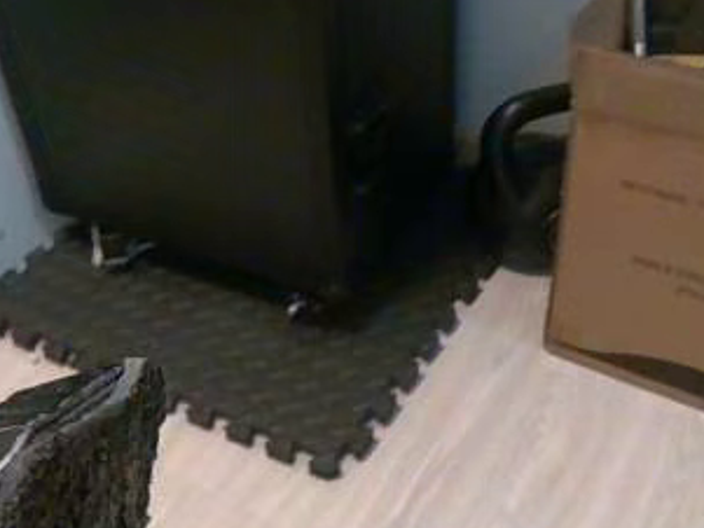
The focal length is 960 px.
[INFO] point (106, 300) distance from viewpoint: 119.4 centimeters
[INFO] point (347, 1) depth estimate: 90.0 centimeters
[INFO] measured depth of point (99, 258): 123.5 centimeters
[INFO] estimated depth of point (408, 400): 105.5 centimeters
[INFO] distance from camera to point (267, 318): 114.7 centimeters
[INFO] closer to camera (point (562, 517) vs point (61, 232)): point (562, 517)
